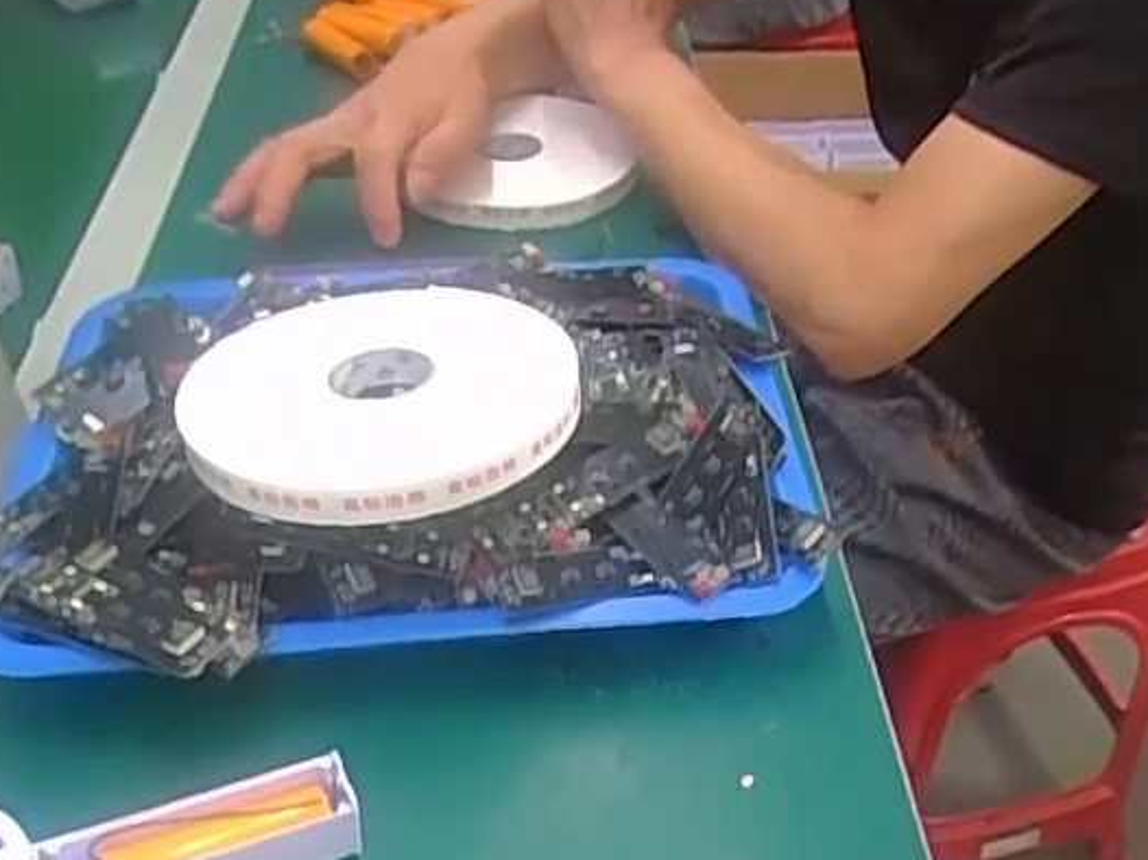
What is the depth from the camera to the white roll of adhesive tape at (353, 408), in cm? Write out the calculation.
Opposite edges: (178, 428), (584, 387)
True span across the line of sight ≈ 16.0 cm
Span in the image = √((584 - 178)² + (428 - 387)²) = 408 px
Focal length ≈ 1230 px
Distance from the camera = focal length · true span / span in the image = 1230 · 16.0 / 408 = 48.2 cm
